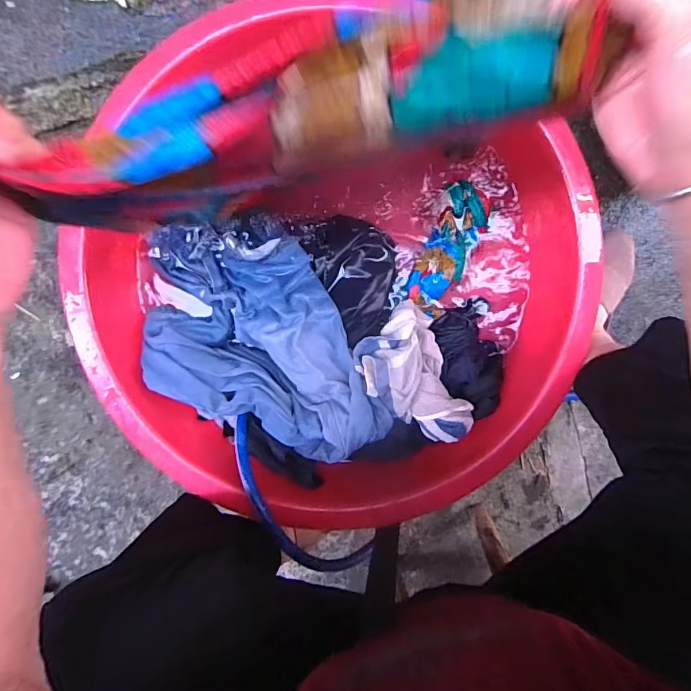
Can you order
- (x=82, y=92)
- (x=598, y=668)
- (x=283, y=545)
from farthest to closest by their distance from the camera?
(x=82, y=92), (x=283, y=545), (x=598, y=668)

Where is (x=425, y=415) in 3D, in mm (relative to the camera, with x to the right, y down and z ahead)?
(111, 92, 584)

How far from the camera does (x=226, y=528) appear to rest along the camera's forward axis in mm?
561

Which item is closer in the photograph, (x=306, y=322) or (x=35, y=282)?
(x=306, y=322)

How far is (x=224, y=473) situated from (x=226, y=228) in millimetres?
348

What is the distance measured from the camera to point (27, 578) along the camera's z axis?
0.896 feet

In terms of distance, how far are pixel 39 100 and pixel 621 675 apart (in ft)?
3.35

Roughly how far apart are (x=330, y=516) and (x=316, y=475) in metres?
0.06

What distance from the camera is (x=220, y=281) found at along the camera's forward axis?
0.63 metres

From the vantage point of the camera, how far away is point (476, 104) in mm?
216

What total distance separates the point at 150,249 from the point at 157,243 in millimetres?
14

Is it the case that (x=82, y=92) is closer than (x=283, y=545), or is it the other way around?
(x=283, y=545)

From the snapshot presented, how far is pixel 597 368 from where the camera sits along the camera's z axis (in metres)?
0.52

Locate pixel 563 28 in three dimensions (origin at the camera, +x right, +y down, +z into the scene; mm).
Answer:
(106, -154, 187)

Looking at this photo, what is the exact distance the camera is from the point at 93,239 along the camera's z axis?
1.840 ft

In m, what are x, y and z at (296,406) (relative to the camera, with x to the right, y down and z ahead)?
(-0.064, 0.078, 0.594)

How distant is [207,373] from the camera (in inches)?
23.50

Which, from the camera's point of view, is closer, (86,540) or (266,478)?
(266,478)

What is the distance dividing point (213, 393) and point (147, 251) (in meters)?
0.24

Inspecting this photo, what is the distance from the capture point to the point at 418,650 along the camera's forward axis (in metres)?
0.32

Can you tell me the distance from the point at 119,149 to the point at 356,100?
127 mm

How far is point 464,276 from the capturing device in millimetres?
634

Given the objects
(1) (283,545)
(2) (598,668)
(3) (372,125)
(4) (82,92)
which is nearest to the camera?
(3) (372,125)
